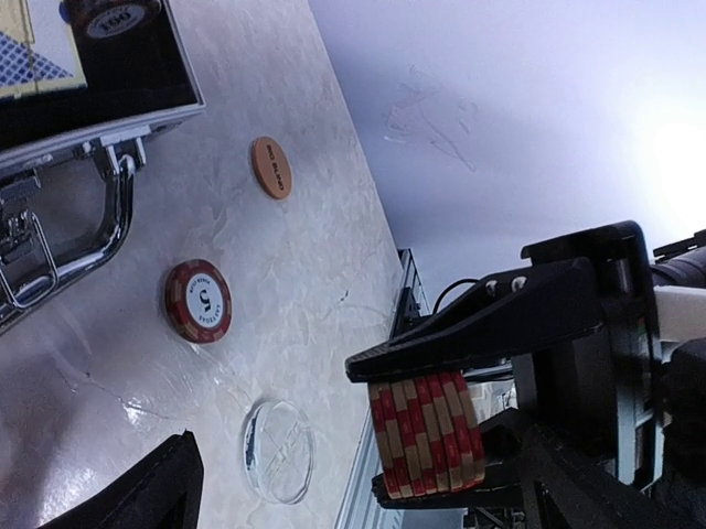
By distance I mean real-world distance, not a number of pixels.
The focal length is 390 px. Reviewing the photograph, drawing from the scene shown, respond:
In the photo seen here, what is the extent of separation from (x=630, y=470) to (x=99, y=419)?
0.604 ft

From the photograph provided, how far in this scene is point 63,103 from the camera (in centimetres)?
9.1

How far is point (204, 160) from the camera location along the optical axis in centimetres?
20.3

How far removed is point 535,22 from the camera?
1.516 feet

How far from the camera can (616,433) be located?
0.315 ft

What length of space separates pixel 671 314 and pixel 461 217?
0.560 metres

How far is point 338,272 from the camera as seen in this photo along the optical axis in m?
0.356

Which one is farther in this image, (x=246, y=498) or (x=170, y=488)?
(x=246, y=498)

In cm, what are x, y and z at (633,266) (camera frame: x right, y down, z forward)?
(9.2, 0.0, 10.6)

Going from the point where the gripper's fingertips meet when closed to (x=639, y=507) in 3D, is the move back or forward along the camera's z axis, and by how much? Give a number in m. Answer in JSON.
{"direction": "back", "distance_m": 0.045}

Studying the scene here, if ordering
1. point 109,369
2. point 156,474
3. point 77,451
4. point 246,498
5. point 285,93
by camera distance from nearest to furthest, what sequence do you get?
point 156,474 < point 77,451 < point 109,369 < point 246,498 < point 285,93

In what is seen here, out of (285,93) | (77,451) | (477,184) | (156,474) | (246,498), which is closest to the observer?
(156,474)

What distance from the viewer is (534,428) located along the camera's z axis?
88 millimetres

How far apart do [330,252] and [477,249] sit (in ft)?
1.309

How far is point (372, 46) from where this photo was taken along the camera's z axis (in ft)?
1.738

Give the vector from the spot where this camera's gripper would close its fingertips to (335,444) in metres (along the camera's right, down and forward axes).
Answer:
(-0.015, 0.085, 0.180)

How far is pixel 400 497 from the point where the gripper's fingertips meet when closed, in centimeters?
2.8

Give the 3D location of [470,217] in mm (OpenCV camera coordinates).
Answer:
(197, -81, 640)

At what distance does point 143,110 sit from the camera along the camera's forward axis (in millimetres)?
121

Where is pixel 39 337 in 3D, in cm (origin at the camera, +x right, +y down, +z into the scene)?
(-10.2, 2.4, 9.6)

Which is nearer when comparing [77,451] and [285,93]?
[77,451]

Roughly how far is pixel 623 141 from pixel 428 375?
63.2 centimetres

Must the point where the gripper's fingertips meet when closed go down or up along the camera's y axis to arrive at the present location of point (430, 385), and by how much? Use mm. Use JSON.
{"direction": "up", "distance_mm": 18}

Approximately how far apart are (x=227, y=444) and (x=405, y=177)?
20.89 inches

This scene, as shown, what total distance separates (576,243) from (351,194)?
0.342 meters

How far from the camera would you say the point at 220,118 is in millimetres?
224

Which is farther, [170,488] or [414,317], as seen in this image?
[414,317]
